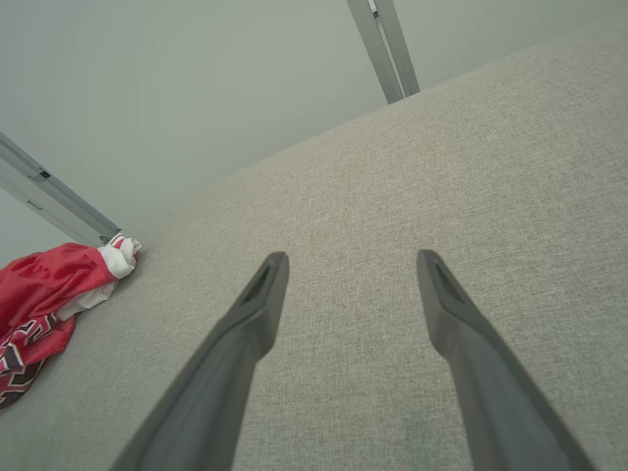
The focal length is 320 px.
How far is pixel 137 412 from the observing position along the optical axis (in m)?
0.276

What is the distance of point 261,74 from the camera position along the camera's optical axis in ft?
2.343

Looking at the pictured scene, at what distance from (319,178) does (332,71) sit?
435 mm

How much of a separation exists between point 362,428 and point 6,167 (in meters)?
1.184

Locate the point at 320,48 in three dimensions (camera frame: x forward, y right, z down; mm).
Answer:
(657, 13, -386)

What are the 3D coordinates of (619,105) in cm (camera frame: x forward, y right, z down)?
(21.5, 22.8, -9.7)

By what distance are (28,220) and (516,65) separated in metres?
1.147

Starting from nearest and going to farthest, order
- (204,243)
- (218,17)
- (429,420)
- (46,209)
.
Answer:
(429,420) → (204,243) → (218,17) → (46,209)

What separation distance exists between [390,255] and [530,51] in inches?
12.39

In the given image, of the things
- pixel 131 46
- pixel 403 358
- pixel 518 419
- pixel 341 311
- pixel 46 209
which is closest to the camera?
pixel 518 419

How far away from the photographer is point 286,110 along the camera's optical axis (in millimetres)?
763

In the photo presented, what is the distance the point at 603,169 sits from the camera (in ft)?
0.624

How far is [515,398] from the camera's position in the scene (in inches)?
2.30

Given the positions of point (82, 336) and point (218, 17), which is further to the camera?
point (218, 17)

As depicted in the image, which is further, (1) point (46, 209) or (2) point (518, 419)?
(1) point (46, 209)

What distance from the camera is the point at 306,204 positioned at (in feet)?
1.099

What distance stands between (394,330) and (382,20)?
634 mm

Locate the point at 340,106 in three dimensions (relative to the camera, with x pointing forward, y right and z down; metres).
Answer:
(0.737, 0.062, -0.298)

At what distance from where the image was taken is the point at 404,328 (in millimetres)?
195

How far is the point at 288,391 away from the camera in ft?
0.696

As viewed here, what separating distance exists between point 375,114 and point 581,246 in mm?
318

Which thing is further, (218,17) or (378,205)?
(218,17)

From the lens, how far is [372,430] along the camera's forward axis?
17.3 centimetres
